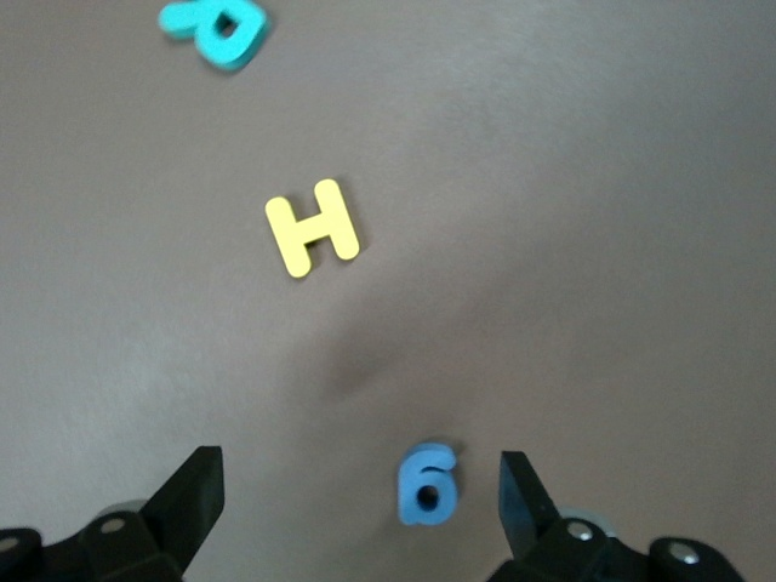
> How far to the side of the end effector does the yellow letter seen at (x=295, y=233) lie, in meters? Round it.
0.03 meters to the left
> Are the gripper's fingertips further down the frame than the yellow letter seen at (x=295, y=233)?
Yep
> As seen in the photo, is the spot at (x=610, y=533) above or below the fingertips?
Below
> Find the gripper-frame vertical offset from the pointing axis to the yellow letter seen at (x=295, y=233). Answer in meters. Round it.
0.08 meters up
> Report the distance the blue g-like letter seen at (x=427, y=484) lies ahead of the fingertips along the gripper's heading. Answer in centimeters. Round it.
Roughly 3 centimeters
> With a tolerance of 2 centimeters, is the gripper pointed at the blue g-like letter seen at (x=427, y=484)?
Nope
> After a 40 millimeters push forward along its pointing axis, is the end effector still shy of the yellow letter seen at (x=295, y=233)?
Nope
